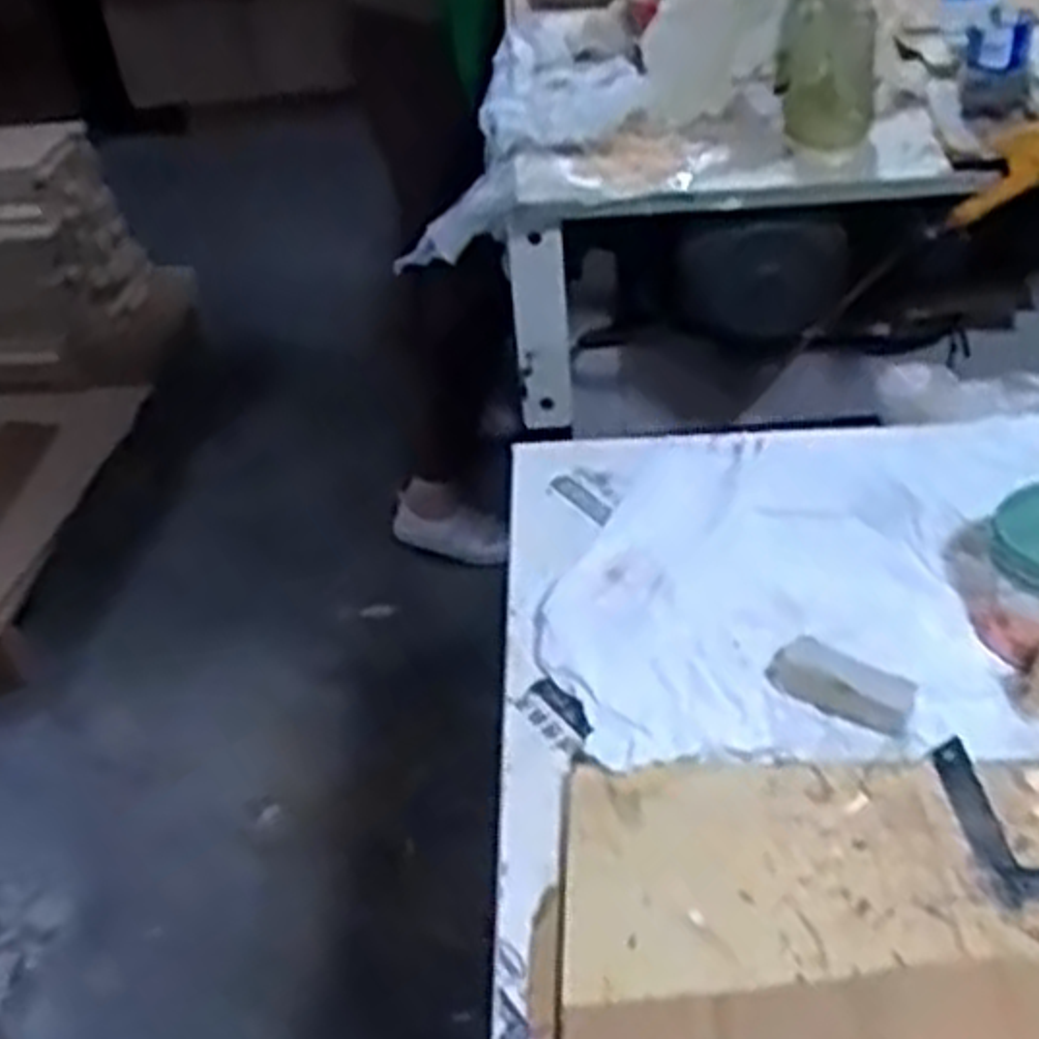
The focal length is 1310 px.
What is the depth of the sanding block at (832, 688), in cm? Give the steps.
Opposite edges: (773, 656), (911, 716)
Actual size ≈ 8.0 cm
Size in the image = √((911 − 773)² + (716 − 656)²) = 150 px
Depth = focal length × actual size ÷ size in the image = 1310 × 8.0 ÷ 150 = 69.9 cm
